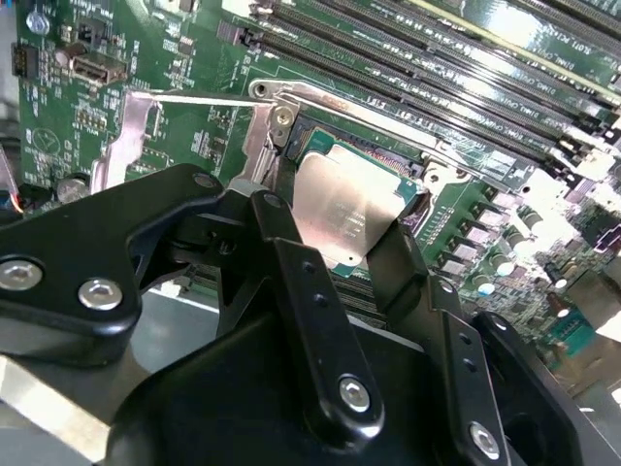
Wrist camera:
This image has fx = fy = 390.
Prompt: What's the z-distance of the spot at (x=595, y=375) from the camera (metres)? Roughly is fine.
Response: 0.20 metres

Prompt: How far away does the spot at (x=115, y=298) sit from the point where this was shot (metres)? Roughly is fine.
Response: 0.06 metres

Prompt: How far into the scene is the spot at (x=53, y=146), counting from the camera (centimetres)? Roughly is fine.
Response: 17 centimetres

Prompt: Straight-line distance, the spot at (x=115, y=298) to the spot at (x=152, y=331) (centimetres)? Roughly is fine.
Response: 14 centimetres

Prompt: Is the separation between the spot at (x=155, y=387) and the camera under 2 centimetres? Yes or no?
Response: no

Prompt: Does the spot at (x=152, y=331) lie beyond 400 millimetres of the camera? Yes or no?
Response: no

